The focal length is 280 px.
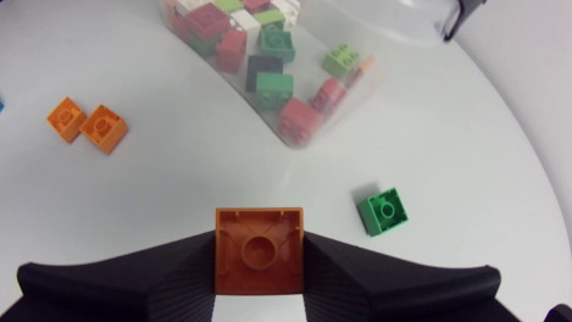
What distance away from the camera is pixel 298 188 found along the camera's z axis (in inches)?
9.11

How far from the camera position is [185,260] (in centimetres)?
6.7

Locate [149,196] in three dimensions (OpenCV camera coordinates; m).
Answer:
(-0.109, 0.029, 0.203)

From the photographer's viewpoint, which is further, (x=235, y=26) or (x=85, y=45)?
(x=85, y=45)

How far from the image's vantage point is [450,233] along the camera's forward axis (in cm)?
24.3

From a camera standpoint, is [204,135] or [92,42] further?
[92,42]

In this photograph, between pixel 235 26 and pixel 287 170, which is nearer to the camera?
pixel 235 26

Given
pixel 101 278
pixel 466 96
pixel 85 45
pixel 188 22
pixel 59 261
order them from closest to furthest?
1. pixel 101 278
2. pixel 59 261
3. pixel 188 22
4. pixel 85 45
5. pixel 466 96

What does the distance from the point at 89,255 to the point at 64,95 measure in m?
0.175

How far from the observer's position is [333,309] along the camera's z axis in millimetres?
68

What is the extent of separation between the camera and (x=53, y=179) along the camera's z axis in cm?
18.7

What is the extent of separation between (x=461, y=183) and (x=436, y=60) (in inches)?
7.70

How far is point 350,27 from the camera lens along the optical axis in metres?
0.103

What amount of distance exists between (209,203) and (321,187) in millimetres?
95

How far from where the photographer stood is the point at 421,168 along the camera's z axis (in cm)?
26.6

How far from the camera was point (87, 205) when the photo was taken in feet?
0.614

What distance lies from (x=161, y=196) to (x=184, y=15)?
16.8 centimetres

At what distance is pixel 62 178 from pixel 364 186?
0.904 ft

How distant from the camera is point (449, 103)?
0.320 meters

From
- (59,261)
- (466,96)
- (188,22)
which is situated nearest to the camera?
(59,261)

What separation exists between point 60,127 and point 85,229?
0.333 feet

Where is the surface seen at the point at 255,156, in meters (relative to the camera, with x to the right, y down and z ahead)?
(-0.026, -0.004, 0.236)

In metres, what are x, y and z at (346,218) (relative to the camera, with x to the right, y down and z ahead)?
(0.052, 0.049, 0.228)
